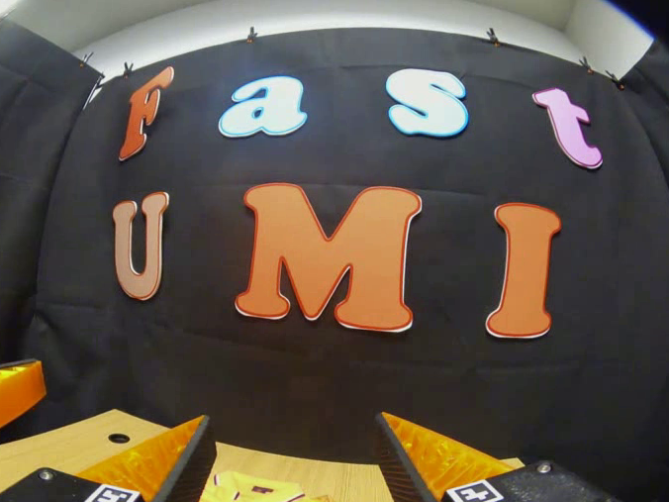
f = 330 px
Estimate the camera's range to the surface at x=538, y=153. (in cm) 60.6 centimetres, roughly.
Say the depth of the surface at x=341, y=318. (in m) The depth is 0.600 metres.
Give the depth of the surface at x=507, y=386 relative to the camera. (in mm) I'd say 519 millimetres.
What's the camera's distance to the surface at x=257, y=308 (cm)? 62.7 centimetres, roughly.
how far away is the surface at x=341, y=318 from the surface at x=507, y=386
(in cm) Straight line: 38.4 centimetres.
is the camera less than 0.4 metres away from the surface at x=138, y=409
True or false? false
